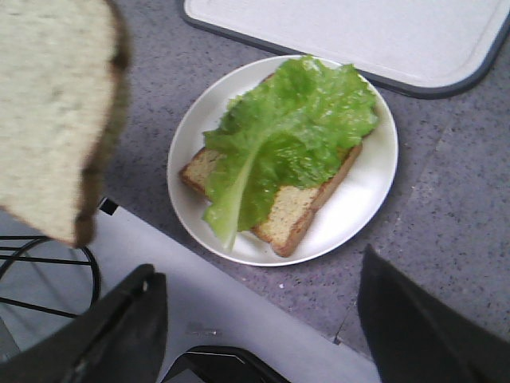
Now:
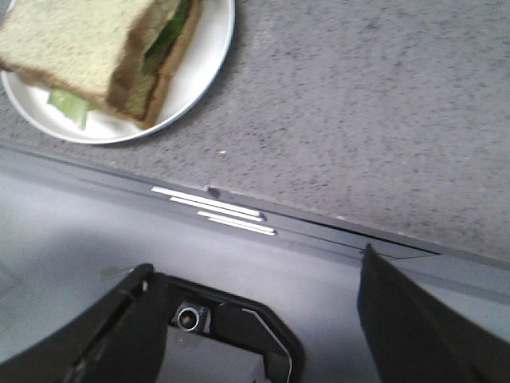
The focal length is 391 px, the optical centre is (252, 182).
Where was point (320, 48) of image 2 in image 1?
[491, 217]
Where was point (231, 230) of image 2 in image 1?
hidden
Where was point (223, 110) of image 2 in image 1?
hidden
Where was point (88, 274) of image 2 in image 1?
[175, 324]
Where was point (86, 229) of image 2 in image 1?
[184, 278]
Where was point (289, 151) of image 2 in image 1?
hidden
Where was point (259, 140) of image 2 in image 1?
hidden
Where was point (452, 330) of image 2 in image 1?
on the gripper
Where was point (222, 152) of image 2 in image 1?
hidden
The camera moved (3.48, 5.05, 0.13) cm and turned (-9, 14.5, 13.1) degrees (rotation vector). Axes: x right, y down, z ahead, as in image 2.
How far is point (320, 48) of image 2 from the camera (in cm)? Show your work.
In image 1: (491, 217)
Lens distortion: small
Corrected for the turn = (491, 217) rotated by (9, -14.5, -13.1) degrees = (368, 116)
Parallax in y = 116 - 48 = 68 px
Pixels from centre = 116 - 182 = -66 px
Depth = (focal length * move down - pixels from centre * move ahead) / parallax = (391 * 5.05 - (-66) * 0.13) / 68 = (1974.55 - (-8.58)) / 68 = 1983.13 / 68 = 29.2 cm
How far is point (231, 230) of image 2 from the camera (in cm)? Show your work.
In image 1: hidden, so can't triangulate
Estimated depth: about 121.1 cm
